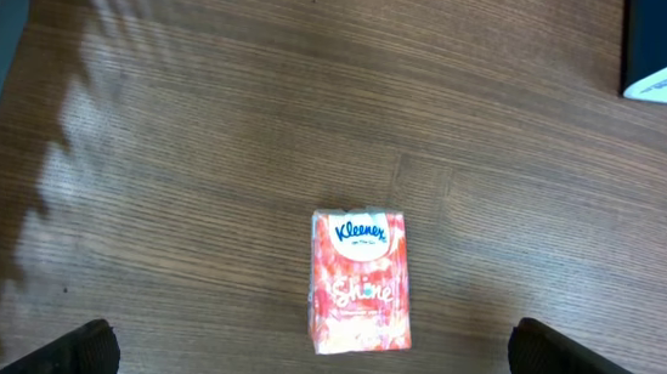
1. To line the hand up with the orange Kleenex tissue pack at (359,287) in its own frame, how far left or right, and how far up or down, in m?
It's 0.023 m right and 0.059 m down in the gripper's frame.
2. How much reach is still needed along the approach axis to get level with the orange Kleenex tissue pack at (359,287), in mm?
Around 95 mm forward.
